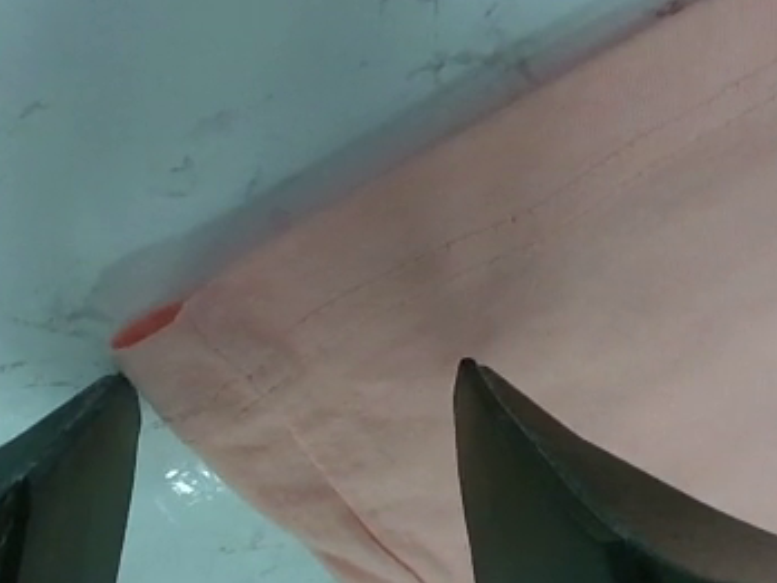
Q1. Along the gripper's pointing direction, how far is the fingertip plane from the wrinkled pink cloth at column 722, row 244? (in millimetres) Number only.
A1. 26

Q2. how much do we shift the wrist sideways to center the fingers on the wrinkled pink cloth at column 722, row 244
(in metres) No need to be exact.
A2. 0.08 right

